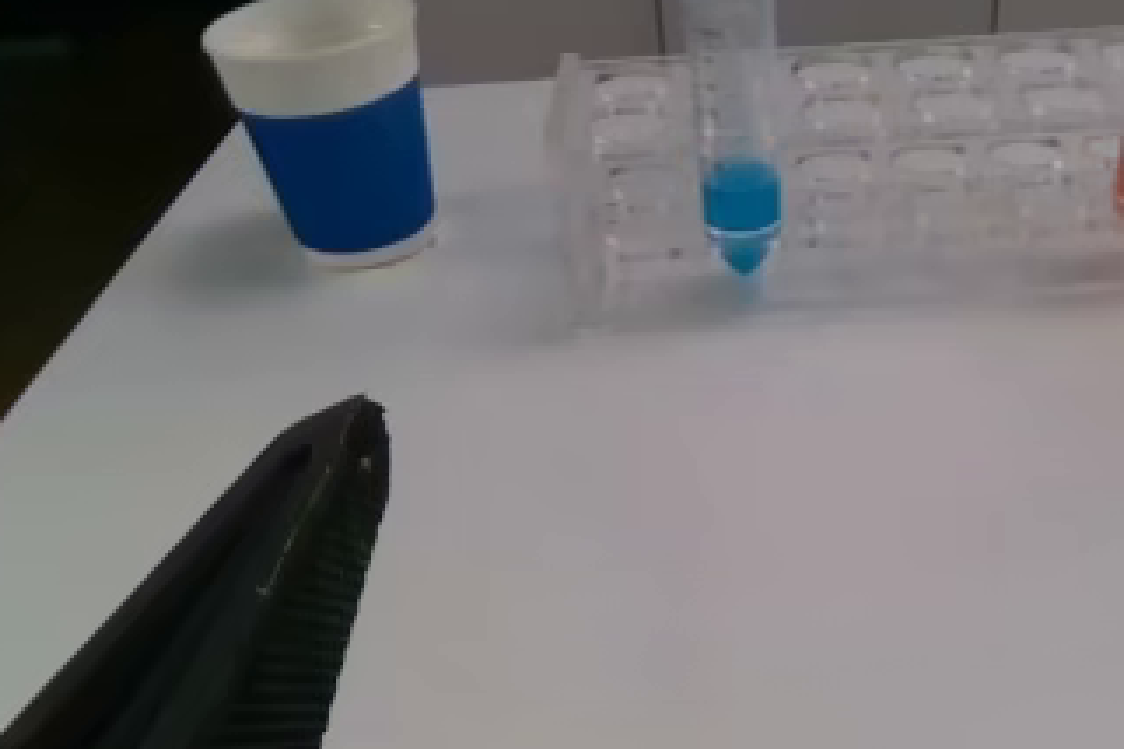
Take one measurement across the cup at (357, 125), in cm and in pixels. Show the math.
Physical span ~ 6.3 cm
Endpoints: (252, 135), (422, 119)
Span in the image = sqrt((422 - 252)**2 + (135 - 119)**2) = 171 px
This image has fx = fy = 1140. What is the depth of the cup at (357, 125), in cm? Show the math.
Distance = focal length * physical span / span in the image = 1140 * 6.3 / 171 = 42.0 cm
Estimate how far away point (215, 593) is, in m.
0.090
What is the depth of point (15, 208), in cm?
231.1
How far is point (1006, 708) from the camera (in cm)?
27.9
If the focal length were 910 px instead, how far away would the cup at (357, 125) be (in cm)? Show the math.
Distance = focal length * physical span / span in the image = 910 * 6.3 / 171 = 33.5 cm
